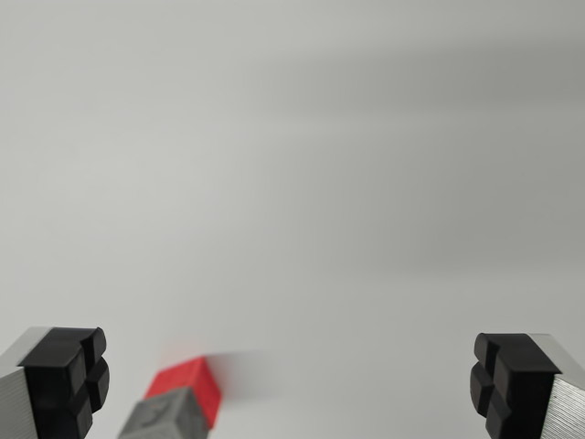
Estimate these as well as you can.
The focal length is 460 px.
Please compute the straight-line distance between pixel (518,352) and pixel (260,206). Give it in cm. Just the number.
37
How far into the scene is pixel (260,206), counting from the camera? Give it in cm. Just the number.
45
Does the gap between the lens and pixel (73,304) exceed 20 centimeters? Answer yes or no.
yes
In this picture, how far from the camera is pixel (569,389)? Give it in cm. Just the number.
9
Determine whether pixel (189,355) is positioned at a distance of less than 70 centimeters from the camera. Answer yes or no.
yes
Pixel (518,352) — depth? Give it in cm. Just the number.
10
Please report the distance between the lens and pixel (207,144). Give it in cm. Just the number.
44
